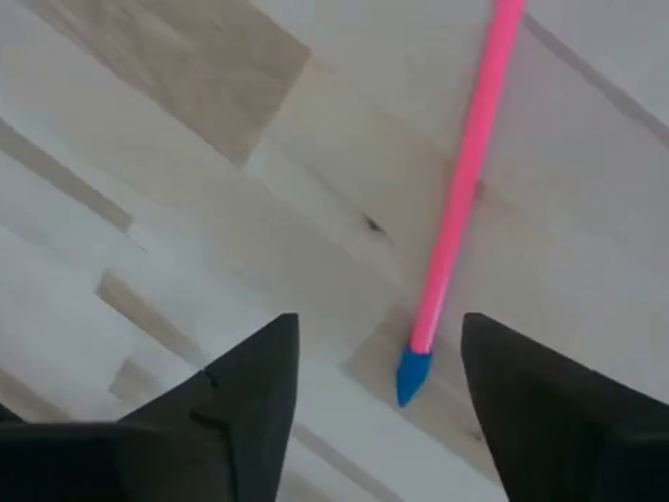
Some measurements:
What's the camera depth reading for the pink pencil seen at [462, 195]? 146 millimetres.
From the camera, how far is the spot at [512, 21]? 127 millimetres.
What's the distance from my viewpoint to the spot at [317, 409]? 190 millimetres.
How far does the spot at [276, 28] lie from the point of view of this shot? 141 millimetres.
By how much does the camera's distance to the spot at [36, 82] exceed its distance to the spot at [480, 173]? 22 millimetres.
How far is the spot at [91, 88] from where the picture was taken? 161 millimetres.
